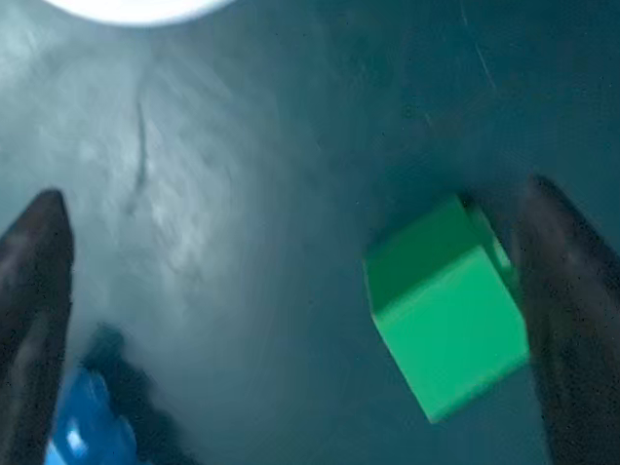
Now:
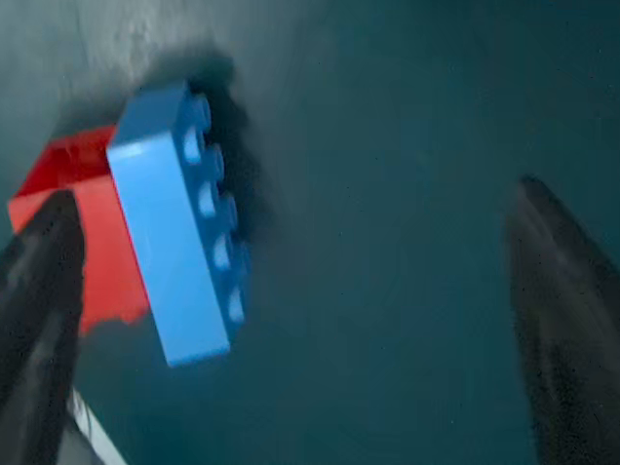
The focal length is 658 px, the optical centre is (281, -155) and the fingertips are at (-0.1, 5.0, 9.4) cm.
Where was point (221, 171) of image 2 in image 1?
[130, 443]
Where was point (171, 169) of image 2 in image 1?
out of view
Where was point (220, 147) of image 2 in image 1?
[127, 418]
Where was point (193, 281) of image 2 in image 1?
out of view
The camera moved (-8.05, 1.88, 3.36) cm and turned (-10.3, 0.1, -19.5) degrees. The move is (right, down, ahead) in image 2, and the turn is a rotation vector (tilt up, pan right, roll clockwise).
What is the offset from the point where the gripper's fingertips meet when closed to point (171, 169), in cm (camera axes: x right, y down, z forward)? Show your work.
In image 1: out of view, so can't triangulate
Depth ≈ 18.0 cm
Right of the camera ≈ -3.0 cm
Down from the camera ≈ 8.3 cm
Offset = (right, down, depth) − fingertips = (-3.0, 8.3, 18.0) − (-0.1, 5.0, 9.4) = (-2.9, 3.3, 8.6) cm
Is that point where the fingertips would close? no
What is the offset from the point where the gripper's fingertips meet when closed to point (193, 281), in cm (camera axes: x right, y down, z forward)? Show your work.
In image 1: out of view, so can't triangulate
Depth ≈ 18.4 cm
Right of the camera ≈ -2.5 cm
Down from the camera ≈ 11.5 cm
Offset = (right, down, depth) − fingertips = (-2.5, 11.5, 18.4) − (-0.1, 5.0, 9.4) = (-2.4, 6.5, 9.0) cm
Is that point where the fingertips would close? no
